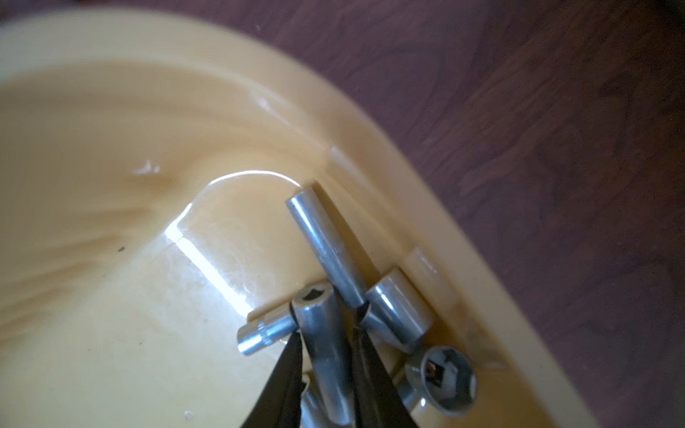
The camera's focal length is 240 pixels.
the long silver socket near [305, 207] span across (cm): 1
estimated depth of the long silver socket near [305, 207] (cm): 9
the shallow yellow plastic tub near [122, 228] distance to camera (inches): 4
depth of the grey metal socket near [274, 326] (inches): 4
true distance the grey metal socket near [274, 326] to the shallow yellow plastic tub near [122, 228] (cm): 7
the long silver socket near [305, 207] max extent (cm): 5
